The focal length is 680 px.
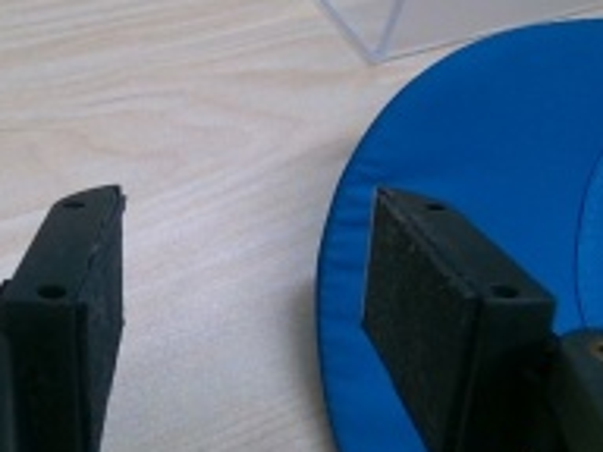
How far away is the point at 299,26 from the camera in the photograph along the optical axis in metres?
0.232

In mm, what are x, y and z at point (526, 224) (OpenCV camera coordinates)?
(54, 0, 176)

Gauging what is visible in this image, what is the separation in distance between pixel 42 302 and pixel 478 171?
0.122 metres

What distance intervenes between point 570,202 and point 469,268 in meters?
0.106

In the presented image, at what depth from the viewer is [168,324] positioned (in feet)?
0.517

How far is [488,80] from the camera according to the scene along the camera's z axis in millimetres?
169

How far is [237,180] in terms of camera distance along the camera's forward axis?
18.8cm

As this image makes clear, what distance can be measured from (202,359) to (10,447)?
0.323 feet

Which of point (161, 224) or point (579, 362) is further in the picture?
point (161, 224)

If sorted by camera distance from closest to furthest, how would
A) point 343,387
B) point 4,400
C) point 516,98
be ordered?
point 4,400
point 343,387
point 516,98

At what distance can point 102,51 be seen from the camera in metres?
0.206

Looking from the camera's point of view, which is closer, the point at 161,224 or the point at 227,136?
the point at 161,224

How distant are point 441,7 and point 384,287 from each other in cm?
13.9

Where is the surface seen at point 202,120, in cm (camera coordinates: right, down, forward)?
(-2.9, -3.1, 19.8)

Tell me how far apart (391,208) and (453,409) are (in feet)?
0.102

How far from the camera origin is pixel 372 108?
0.216 meters

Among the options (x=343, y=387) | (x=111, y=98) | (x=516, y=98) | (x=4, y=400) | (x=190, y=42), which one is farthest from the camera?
(x=190, y=42)

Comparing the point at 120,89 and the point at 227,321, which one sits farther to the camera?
the point at 120,89

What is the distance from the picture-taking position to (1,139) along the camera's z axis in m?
0.178

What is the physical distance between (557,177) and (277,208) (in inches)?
2.74

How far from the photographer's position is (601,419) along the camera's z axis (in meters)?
0.065

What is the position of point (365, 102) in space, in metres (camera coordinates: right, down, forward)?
(0.019, -0.038, 0.217)

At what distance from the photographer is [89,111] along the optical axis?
0.625 feet
